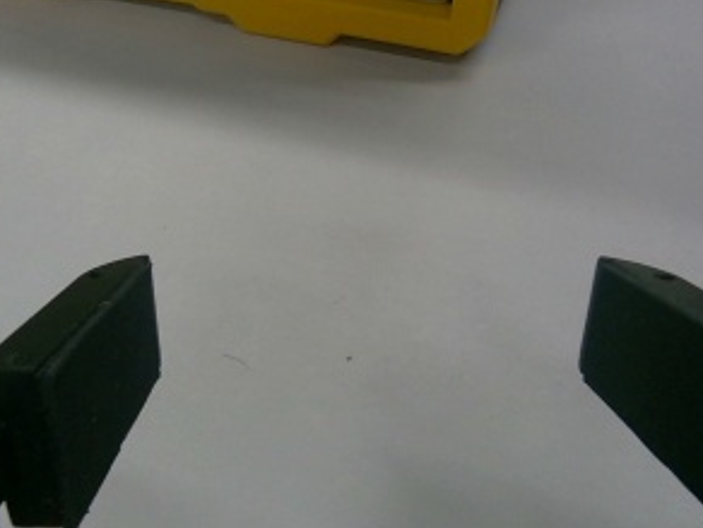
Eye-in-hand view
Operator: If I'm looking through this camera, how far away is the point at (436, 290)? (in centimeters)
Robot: Maybe 17.6 cm.
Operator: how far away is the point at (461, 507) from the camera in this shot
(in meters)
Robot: The depth is 0.136 m.
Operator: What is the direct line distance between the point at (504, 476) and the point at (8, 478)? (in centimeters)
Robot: About 11.7 cm, straight-line.
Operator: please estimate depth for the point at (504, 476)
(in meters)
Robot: Close to 0.140 m.
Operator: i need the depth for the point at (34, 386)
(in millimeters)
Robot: Maybe 60 mm.
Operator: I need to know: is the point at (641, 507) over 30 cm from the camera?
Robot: Nope.
